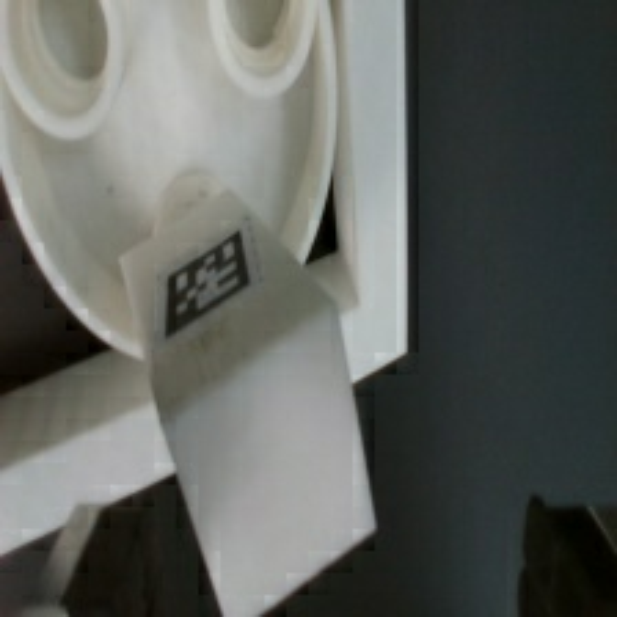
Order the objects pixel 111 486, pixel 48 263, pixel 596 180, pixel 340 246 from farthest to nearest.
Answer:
pixel 596 180
pixel 340 246
pixel 111 486
pixel 48 263

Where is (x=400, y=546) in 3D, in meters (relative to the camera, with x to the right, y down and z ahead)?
(0.052, 0.081, 0.259)

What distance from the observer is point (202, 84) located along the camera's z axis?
5.97 inches

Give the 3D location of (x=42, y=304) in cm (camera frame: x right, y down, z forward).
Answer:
(-10.3, 0.0, 16.6)

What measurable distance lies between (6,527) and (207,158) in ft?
0.336

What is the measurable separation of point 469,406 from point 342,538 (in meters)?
0.168

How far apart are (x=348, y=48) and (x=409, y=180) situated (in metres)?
0.064

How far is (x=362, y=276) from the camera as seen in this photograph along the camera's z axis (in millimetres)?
165

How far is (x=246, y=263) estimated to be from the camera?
10.2 centimetres

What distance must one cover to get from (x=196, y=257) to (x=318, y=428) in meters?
0.047

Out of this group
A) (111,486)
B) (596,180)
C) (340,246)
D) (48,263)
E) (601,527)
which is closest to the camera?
(601,527)

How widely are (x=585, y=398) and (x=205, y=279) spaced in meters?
0.253

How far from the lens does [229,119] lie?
157 mm

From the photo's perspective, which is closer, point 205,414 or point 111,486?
point 205,414

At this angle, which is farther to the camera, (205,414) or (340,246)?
(340,246)

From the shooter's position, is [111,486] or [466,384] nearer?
[111,486]

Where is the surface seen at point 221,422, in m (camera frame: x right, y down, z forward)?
(-0.017, 0.012, 0.081)

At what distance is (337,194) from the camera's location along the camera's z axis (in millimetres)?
178

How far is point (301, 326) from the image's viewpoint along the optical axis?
0.081 m

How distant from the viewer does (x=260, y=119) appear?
159mm

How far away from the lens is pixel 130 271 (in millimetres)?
122

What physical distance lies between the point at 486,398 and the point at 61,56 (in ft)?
0.716

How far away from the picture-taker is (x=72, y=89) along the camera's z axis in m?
0.137
